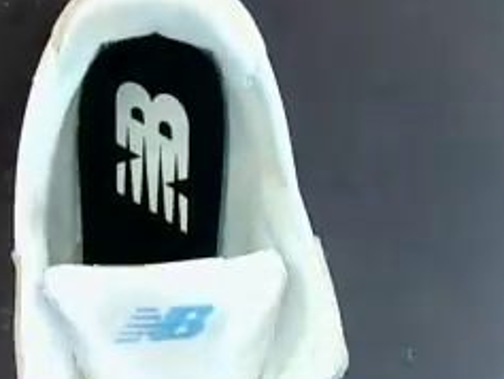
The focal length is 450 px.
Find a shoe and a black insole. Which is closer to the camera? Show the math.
Shoe: pixel (177, 318), depth: about 12.6 cm
Black insole: pixel (149, 120), depth: about 16.6 cm
Comparison: 12.6 < 16.6
Answer: shoe
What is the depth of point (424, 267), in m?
0.244
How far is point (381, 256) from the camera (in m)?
0.239
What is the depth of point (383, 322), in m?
0.249
